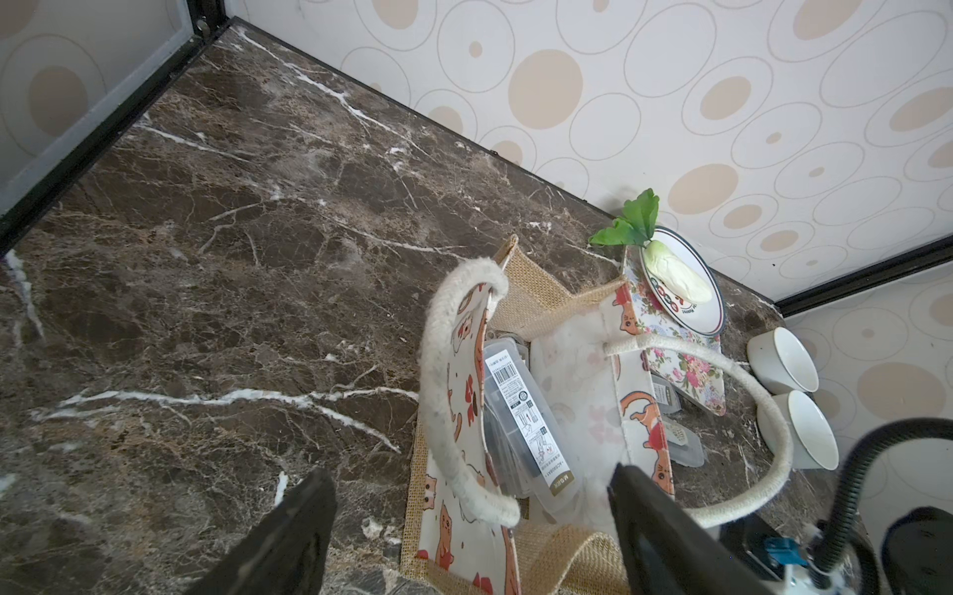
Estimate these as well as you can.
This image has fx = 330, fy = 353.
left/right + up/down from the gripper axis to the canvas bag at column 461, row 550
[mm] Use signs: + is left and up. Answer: [7, -148]
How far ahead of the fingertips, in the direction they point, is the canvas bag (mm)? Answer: 62
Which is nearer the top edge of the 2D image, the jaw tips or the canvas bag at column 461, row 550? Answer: the jaw tips
